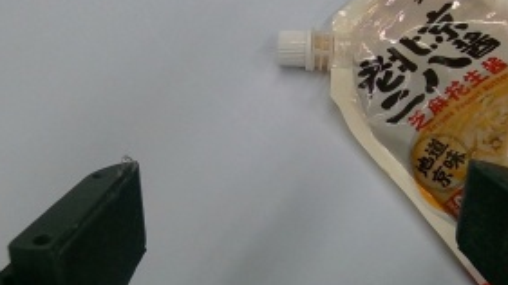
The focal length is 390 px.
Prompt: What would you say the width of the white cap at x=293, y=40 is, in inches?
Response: 0.7in

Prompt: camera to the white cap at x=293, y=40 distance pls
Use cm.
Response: 19.1cm

